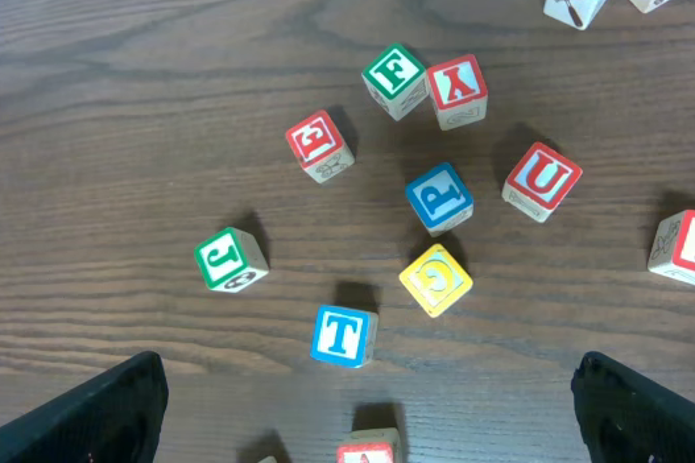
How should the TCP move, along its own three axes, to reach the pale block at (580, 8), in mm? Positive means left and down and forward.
[-131, -77, 219]
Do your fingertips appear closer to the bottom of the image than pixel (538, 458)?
no
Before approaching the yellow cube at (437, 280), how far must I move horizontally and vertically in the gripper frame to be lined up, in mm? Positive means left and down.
[-39, 57]
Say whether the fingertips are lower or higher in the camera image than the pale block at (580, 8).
lower
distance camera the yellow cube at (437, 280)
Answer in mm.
233
